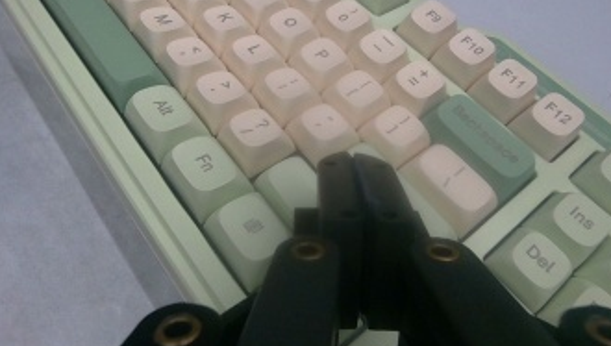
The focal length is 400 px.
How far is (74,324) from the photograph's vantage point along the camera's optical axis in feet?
0.360

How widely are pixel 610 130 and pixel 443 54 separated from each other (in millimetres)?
65

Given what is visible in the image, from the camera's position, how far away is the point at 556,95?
131 millimetres

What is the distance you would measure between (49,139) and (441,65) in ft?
0.466

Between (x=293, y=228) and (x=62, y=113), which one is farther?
(x=62, y=113)

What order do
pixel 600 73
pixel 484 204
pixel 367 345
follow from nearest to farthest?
pixel 367 345 < pixel 484 204 < pixel 600 73

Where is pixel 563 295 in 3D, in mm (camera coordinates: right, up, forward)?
(69, -33, 104)

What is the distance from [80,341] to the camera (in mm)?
108

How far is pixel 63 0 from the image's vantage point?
0.139 m

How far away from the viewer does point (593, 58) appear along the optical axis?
22.1 centimetres

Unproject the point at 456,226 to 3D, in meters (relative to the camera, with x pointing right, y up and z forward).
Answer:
(0.043, -0.015, 0.112)

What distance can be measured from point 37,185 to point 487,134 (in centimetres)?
14.5

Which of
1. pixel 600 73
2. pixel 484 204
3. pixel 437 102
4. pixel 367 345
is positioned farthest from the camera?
pixel 600 73

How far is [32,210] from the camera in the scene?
126mm

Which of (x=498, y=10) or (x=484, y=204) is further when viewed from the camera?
(x=498, y=10)

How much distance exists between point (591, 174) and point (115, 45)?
0.517 ft

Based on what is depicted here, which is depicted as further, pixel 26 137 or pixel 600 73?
pixel 600 73

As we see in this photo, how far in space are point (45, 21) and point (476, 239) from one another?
0.161m

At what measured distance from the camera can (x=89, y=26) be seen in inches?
5.29

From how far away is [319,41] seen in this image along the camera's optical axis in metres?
0.142

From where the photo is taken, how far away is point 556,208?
11.2 centimetres

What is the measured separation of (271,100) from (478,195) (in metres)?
0.069

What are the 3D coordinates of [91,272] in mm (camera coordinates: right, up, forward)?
(-63, -30, 118)
